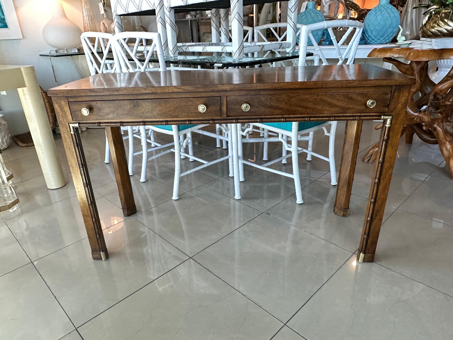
Query: Quick check: width of the faux bamboo table leg at (383, 175)?
Result: 0.2 ft
Query: Quick check: width of the white faux bamboo chair at (302, 127)?
(a) 5.2 ft (b) 9.6 ft (c) 2.8 ft (d) 1.5 ft
Result: d
Query: What length does the wood table top at (232, 80) have?
(a) 6.7 ft (b) 18.7 ft (c) 11.2 ft (d) 4.1 ft
Result: d
Query: How long is the faux bamboo table leg at (383, 175) in actual size?
(a) 2.0 ft (b) 0.5 ft (c) 1.0 ft (d) 3.9 ft
Result: a
Query: Could you tell me how long the white faux bamboo chair at (302, 127) is in the real world?
(a) 3.2 ft (b) 1.6 ft
Result: a
Query: How far apart are the wood table top at (232, 80) and the turquoise chair seat cushion at (290, 125) in real space, point to point?
(a) 6.6 ft (b) 1.9 ft (c) 12.2 ft (d) 3.5 ft
Result: b
